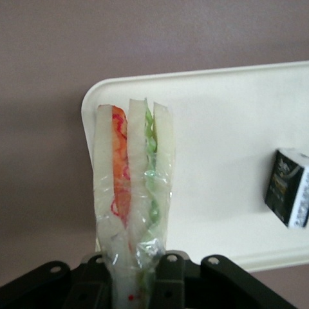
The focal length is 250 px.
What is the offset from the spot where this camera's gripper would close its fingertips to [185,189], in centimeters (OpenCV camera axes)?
(4.1, -1.3, 13.6)

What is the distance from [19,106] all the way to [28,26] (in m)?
0.076

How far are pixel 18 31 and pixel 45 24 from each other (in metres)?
0.026

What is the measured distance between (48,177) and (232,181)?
217 mm

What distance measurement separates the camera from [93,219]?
1.018 ft

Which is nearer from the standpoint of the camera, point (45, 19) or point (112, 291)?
point (112, 291)

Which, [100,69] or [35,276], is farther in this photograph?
[100,69]

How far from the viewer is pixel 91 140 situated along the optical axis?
0.274m

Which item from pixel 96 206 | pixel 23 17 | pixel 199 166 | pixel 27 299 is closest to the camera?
pixel 27 299

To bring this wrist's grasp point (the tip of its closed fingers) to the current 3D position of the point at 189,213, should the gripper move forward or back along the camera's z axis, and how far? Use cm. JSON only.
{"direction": "forward", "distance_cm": 14.8}

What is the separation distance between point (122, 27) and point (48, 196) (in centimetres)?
20.3

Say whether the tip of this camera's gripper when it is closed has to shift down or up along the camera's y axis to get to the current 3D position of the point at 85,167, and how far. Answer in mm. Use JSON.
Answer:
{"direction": "up", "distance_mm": 40}

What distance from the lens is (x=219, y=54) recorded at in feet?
0.833

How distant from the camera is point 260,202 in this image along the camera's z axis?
311mm

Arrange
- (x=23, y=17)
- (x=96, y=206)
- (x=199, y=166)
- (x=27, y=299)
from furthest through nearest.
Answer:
(x=199, y=166) → (x=23, y=17) → (x=96, y=206) → (x=27, y=299)

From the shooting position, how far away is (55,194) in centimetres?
29.7

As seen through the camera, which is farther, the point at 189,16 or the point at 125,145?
the point at 189,16

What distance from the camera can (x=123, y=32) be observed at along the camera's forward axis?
0.802 feet

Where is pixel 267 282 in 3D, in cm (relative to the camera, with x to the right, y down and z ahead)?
(16.9, 19.2, 35.9)

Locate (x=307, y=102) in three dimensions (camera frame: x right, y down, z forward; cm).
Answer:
(17.4, -5.9, 27.2)

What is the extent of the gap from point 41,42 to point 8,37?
1.16 inches

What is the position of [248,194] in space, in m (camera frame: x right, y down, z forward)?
(0.119, 0.051, 0.306)

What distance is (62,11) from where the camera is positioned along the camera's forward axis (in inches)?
9.33

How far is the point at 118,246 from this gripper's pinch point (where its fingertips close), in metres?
0.035

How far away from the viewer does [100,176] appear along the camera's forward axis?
0.155 meters

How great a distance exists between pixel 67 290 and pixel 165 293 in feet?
0.115

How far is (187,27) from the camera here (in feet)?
0.804
